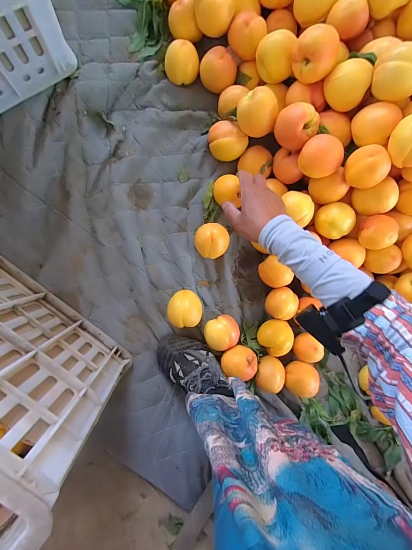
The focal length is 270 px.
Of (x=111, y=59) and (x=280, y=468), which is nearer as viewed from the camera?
(x=280, y=468)

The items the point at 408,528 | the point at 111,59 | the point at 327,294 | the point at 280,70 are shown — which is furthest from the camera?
the point at 111,59

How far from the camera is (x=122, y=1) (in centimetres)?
47.3

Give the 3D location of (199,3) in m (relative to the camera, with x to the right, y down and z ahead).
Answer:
(-0.011, -0.432, 0.425)

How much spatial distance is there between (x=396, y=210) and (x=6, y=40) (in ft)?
2.183

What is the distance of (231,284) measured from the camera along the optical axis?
20.56 inches

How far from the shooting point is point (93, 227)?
1.618 feet

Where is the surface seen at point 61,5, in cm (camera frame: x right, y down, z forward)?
(-25.3, -47.1, 46.8)

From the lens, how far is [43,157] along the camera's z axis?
1.505ft

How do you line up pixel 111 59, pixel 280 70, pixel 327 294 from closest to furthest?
pixel 327 294
pixel 280 70
pixel 111 59

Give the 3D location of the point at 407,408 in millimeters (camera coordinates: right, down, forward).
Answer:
(170, 112, 226)

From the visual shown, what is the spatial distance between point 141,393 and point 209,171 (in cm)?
44.1

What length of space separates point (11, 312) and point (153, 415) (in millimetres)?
305

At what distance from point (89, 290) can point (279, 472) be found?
0.414m

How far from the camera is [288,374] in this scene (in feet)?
1.671

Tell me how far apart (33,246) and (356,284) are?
50.9cm

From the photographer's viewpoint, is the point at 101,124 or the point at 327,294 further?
the point at 101,124

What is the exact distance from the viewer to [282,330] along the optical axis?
1.637 feet

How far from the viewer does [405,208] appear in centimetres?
46.2

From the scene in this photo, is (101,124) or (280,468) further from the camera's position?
(101,124)

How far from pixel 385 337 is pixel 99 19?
675 millimetres

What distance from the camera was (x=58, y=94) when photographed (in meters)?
0.477

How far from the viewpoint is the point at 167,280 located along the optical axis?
514 mm
